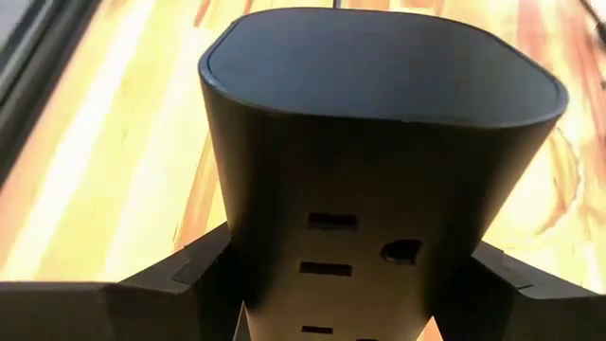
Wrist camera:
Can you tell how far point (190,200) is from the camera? 8.9 inches
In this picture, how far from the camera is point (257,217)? 2.4 inches
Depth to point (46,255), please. 8.5 inches
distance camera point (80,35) 11.6 inches
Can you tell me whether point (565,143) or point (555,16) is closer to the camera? point (565,143)
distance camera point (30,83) 9.9 inches
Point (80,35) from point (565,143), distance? 17.1 inches
